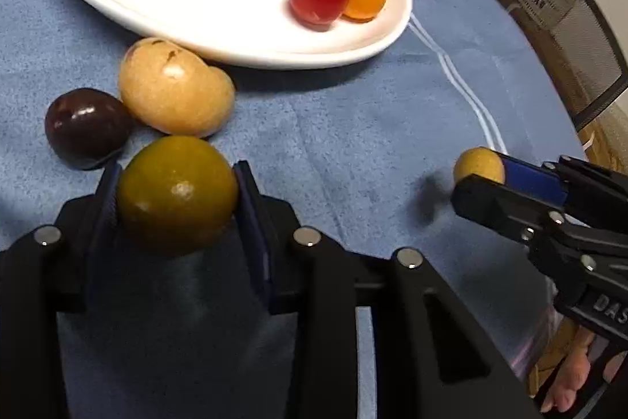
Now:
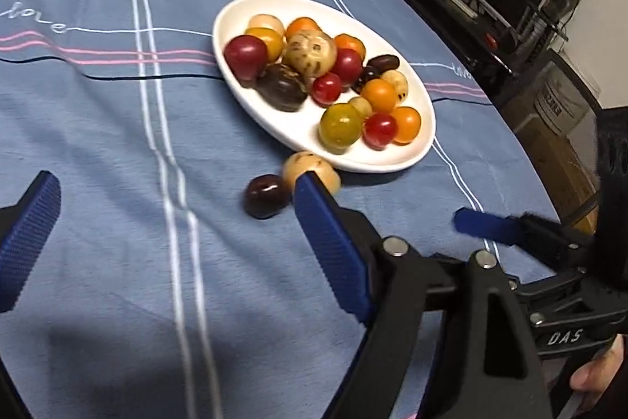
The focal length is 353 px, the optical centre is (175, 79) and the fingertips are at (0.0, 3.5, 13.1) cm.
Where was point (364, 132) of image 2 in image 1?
[291, 0]
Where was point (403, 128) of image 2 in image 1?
out of view
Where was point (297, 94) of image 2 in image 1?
out of view
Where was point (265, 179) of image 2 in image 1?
[71, 99]
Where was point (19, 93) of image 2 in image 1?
out of view
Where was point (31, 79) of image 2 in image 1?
out of view
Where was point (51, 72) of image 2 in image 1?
out of view
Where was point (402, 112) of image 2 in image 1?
out of view
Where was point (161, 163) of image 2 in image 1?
out of view
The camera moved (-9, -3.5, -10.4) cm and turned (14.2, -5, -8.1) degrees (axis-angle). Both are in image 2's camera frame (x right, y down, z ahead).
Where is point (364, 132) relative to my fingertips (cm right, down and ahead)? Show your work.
Same point in image 1: (291, 0)
Lens distortion: too large to triangulate
Depth by eye ≈ 28.4 cm
Right of the camera ≈ 17.2 cm
Down from the camera ≈ 4.8 cm
Offset = (right, down, depth) - fingertips = (17.2, 4.8, 28.4) - (0.0, 3.5, 13.1) = (17.2, 1.3, 15.3) cm
Between the fingers? no
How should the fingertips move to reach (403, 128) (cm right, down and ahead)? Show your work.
Same point in image 1: out of view, so can't triangulate
Depth by eye ≈ 27.9 cm
Right of the camera ≈ 21.6 cm
Down from the camera ≈ 4.6 cm
Offset = (right, down, depth) - fingertips = (21.6, 4.6, 27.9) - (0.0, 3.5, 13.1) = (21.6, 1.1, 14.8) cm
Between the fingers? no
